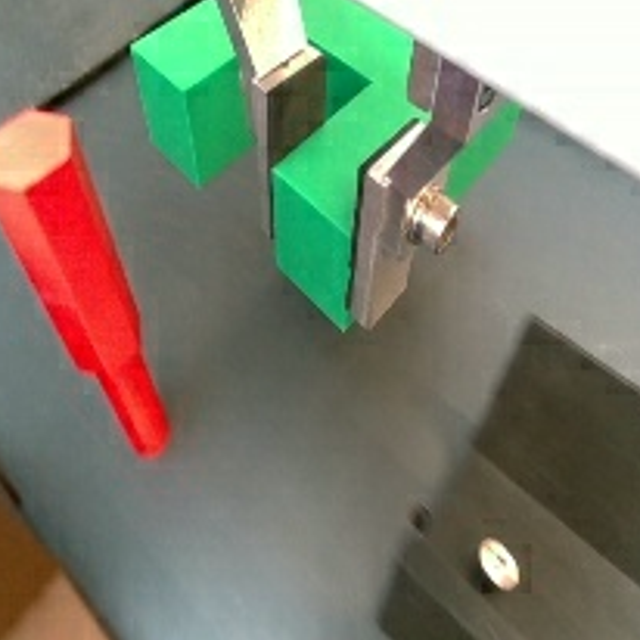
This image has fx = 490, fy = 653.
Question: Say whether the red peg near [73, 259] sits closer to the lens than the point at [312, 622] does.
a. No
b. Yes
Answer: b.

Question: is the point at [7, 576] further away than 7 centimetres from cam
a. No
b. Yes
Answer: b.

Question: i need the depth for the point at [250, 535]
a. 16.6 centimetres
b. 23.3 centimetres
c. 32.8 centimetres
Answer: a.

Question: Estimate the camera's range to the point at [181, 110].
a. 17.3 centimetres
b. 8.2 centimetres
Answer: a.

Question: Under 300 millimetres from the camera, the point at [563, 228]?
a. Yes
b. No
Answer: a.

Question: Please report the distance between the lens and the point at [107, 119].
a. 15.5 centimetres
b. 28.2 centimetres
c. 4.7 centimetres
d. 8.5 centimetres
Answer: b.

